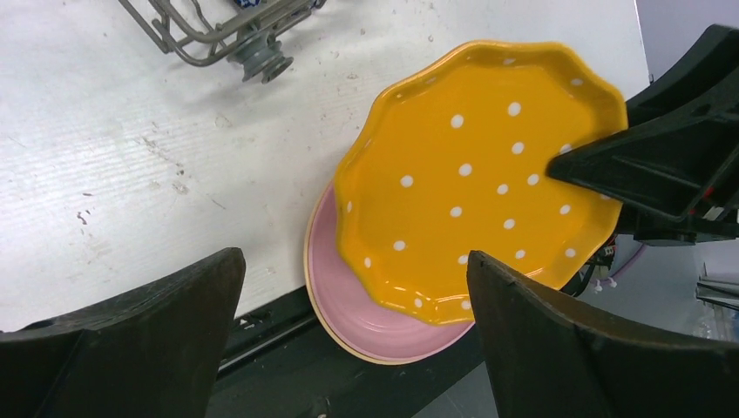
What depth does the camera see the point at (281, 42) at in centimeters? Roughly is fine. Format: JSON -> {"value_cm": 31}
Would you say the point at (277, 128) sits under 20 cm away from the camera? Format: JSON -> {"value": false}
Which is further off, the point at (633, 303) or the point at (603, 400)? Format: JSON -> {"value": "point at (633, 303)"}
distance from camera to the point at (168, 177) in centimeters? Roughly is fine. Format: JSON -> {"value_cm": 27}
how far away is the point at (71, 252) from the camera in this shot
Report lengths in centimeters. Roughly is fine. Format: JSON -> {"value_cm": 24}
